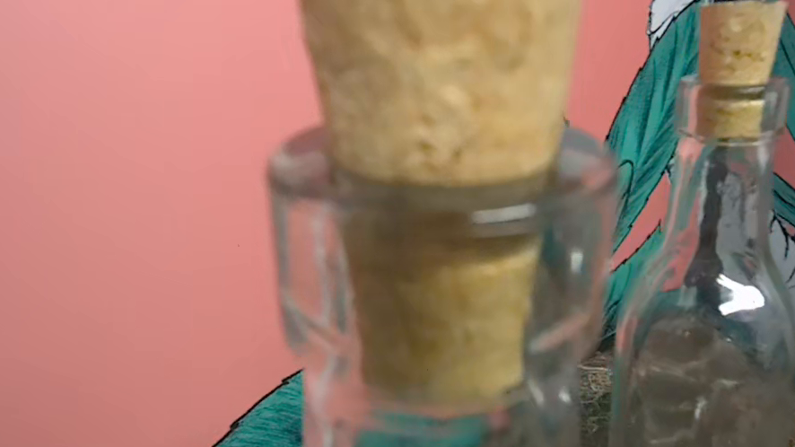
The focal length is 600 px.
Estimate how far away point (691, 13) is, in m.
0.543
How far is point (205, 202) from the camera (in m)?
0.350
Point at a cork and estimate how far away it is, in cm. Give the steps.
Pixel: (735, 26)
Opposite edges: (698, 68), (772, 70)
Apparent size = √((772 − 698)² + (70 − 68)²) = 74 px
Real size ≈ 2.0 cm
Depth = focal length × real size ÷ apparent size = 600 × 2.0 ÷ 74 = 16.2 cm
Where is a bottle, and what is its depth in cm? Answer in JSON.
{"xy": [705, 355], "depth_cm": 18.4}
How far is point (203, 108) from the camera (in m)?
0.338
